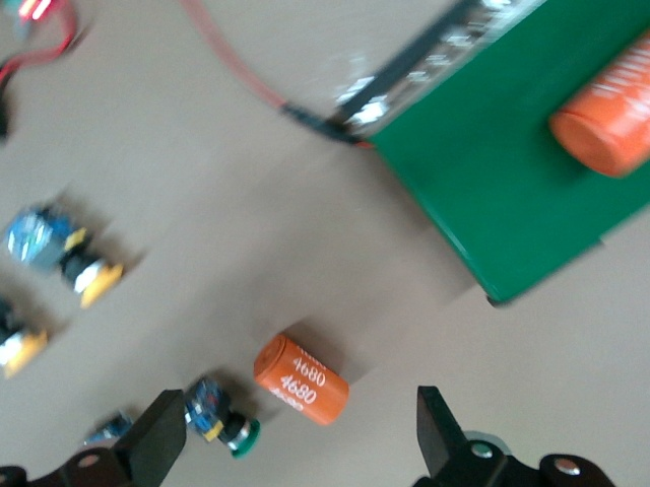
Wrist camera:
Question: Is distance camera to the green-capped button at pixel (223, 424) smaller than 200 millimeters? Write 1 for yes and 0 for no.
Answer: 0

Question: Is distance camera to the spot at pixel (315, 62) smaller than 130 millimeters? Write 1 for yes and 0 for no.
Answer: 0

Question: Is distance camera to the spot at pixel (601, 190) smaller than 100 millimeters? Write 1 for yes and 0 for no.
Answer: 0

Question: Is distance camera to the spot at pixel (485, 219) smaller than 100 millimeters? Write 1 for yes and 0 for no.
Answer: 0

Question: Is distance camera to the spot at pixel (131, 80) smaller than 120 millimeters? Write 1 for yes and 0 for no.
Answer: 0

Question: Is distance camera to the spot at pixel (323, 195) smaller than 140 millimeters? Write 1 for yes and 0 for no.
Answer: 0

